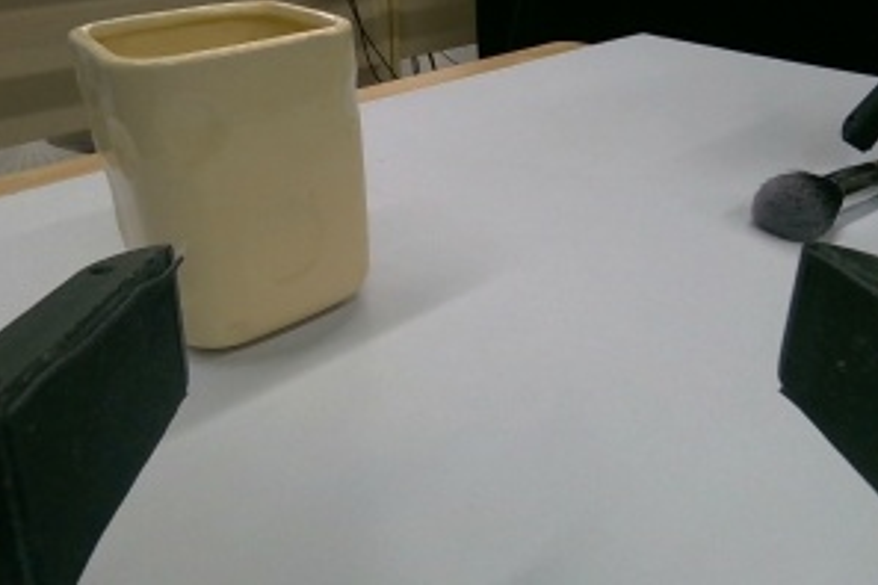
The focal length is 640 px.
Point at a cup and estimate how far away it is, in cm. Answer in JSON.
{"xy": [217, 81], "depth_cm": 19.1}
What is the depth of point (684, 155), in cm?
38.9
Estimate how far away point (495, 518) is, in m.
0.173
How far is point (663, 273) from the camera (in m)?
0.277
